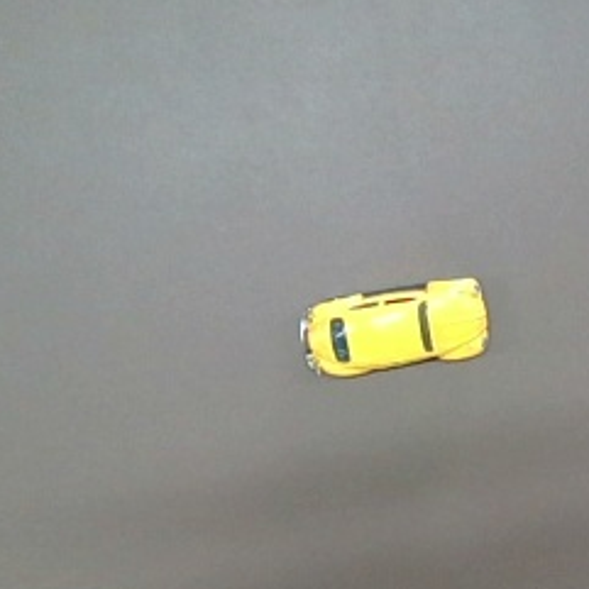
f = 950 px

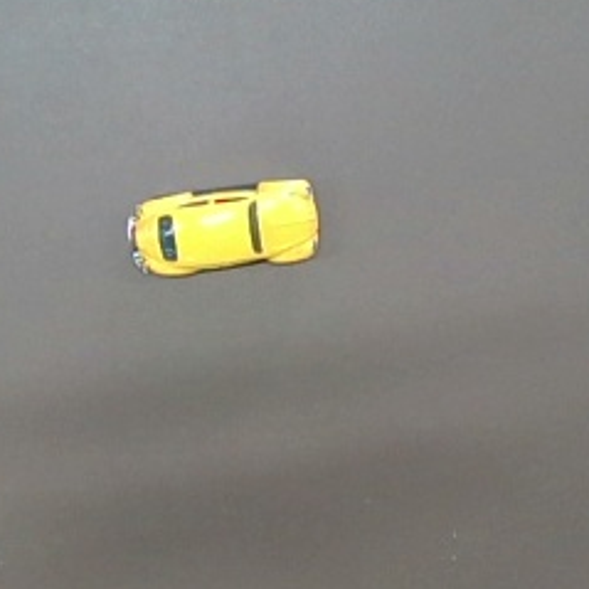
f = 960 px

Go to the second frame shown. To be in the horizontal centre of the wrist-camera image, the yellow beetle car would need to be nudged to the right.
